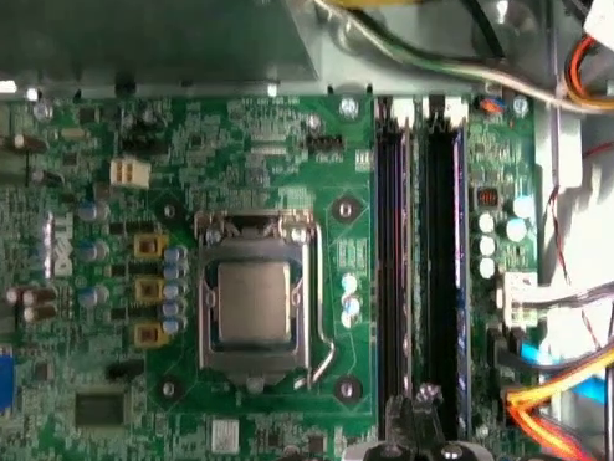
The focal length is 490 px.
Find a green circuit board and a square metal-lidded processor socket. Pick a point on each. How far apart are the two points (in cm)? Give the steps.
Green circuit board: at (116, 398), depth ≈ 20.5 cm
Square metal-lidded processor socket: at (254, 308), depth ≈ 20.1 cm
Offset across the image ≈ 7.1 cm
Depth offset = 20.5 - 20.1 = 0.4 cm
Total distance = √(offset across the image² + depth offset²) = √(7.1² + 0.4²) = 7.1 cm
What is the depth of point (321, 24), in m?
0.221
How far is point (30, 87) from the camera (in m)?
0.217
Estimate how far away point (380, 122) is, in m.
0.207
